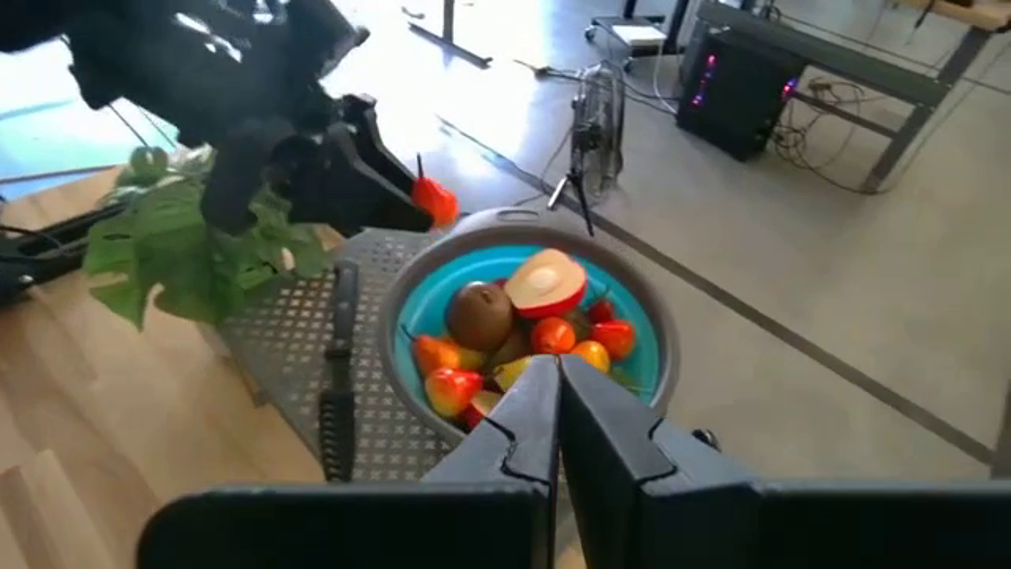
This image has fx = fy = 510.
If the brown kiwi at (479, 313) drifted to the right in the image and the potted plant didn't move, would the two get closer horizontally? no
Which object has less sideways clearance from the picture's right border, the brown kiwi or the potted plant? the brown kiwi
